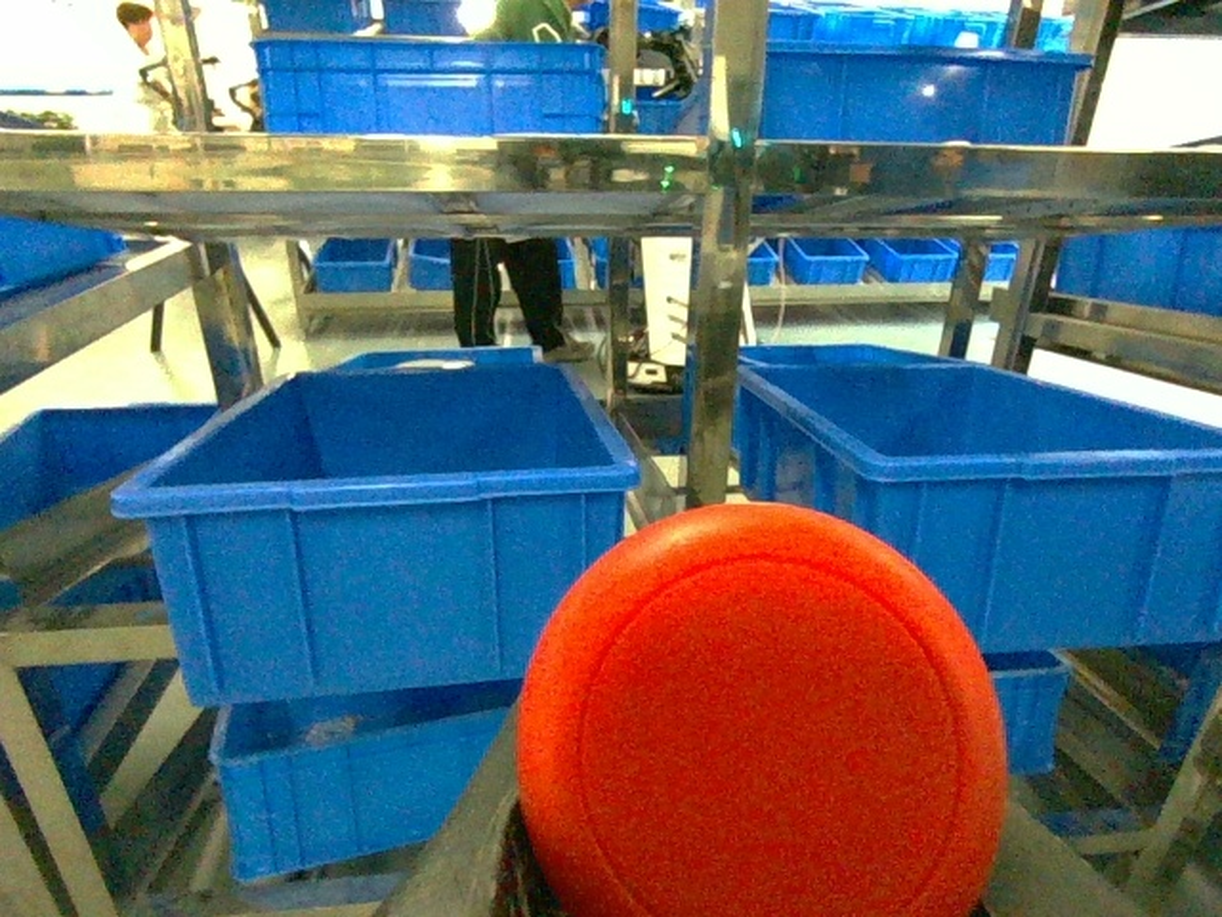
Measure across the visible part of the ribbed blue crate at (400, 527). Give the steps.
Physical span ≈ 31.9 cm
Endpoints: (153, 548), (623, 509)
Span in pixels = √((623 - 153)² + (548 - 509)²) = 472 px
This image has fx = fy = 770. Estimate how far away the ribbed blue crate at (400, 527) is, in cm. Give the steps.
Distance from the camera = focal length · physical span / span in pixels = 770 · 31.9 / 472 = 52.0 cm
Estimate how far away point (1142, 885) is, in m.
1.070
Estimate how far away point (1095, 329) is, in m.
1.236
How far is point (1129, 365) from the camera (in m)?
1.143
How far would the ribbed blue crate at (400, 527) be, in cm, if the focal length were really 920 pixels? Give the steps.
Distance from the camera = focal length · physical span / span in pixels = 920 · 31.9 / 472 = 62.2 cm
